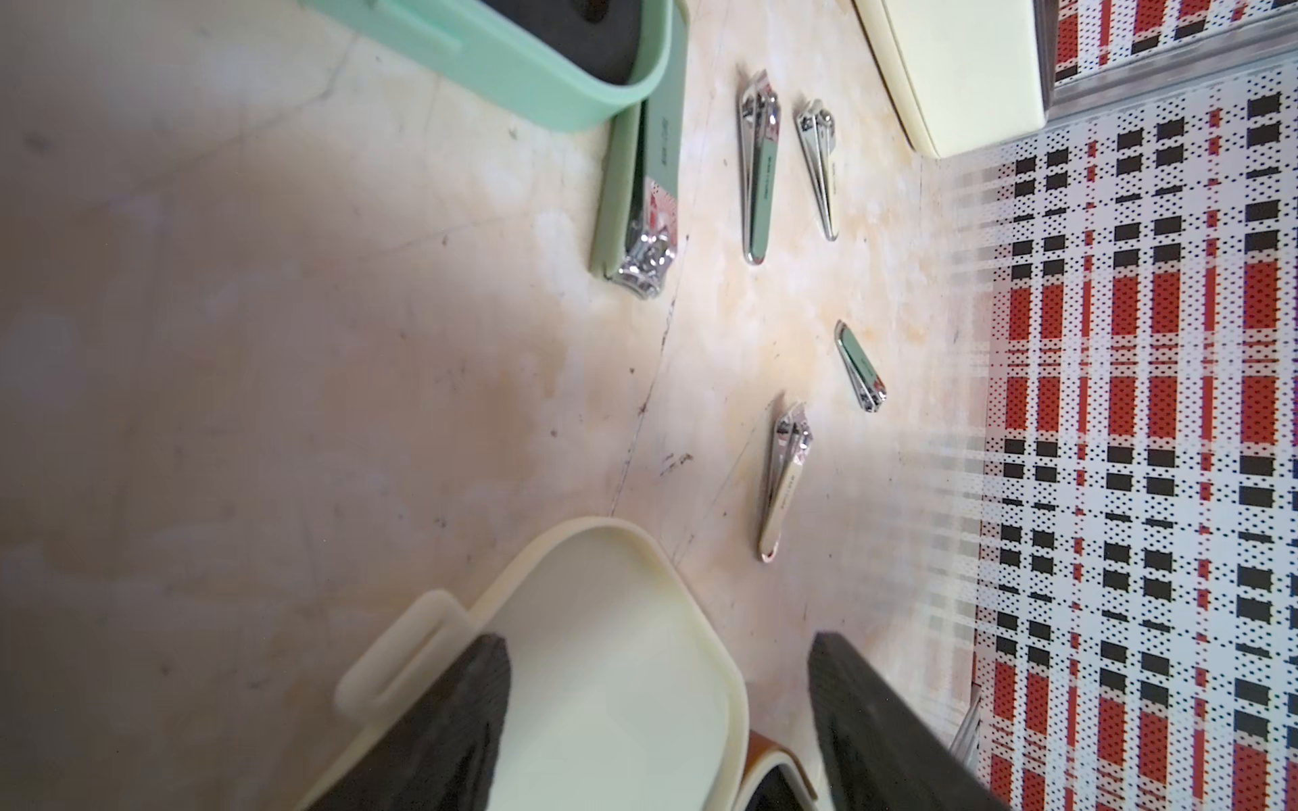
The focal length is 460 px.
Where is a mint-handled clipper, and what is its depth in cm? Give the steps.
Pixel: (633, 251)
Endpoints: (609, 141), (679, 151)
Span in pixels = sqrt((679 - 609)^2 + (151 - 141)^2) = 71 px
Real span ≈ 1.8 cm
Distance from the camera = focal length * real span / span in pixels = 460 * 1.8 / 71 = 11.7 cm
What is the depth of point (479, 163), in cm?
9.2
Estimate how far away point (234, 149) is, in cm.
6.6
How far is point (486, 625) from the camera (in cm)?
9.5
